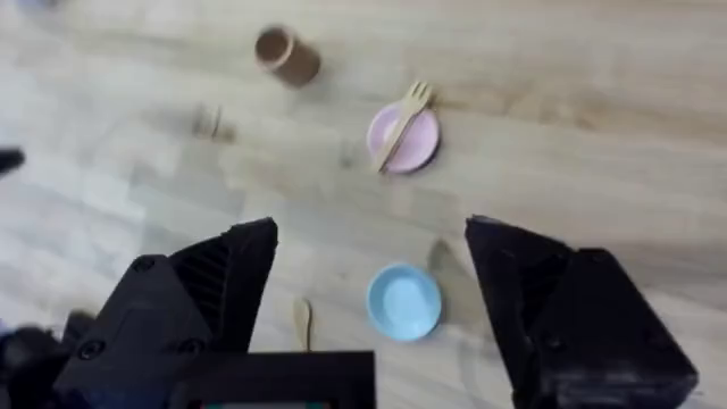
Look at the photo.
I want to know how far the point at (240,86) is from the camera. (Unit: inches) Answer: It's roughly 21.8 inches from the lens.
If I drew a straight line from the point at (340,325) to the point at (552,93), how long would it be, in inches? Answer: 13.1 inches or so.
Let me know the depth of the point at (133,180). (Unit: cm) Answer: About 59.4 centimeters from the camera.
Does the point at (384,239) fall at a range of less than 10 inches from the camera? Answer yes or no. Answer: No.
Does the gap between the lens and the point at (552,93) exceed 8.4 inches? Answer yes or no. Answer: Yes.
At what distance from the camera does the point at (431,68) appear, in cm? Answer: Estimated at 46.7 centimeters.
